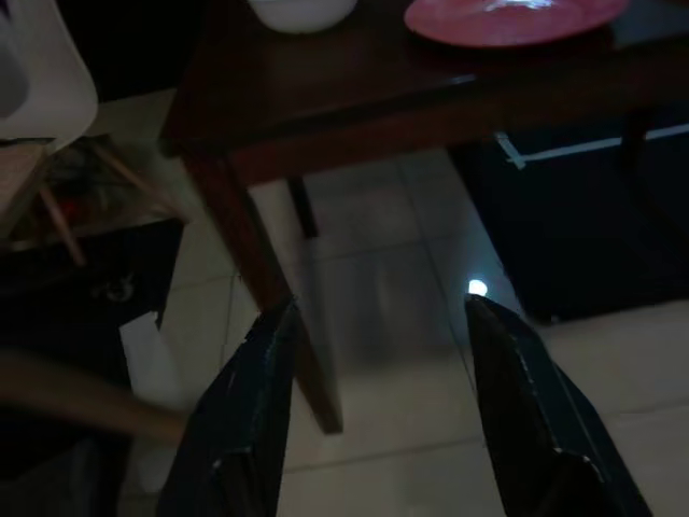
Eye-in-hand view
So how far is the surface at [350, 395] from the surface at [377, 92]? [cm]
About 67.7 cm, straight-line.
Is distance camera to the surface at [454, 421] smaller than 200 cm?
Yes.
What's the range from the camera to the surface at [377, 92]? [cm]
The depth is 35.3 cm.
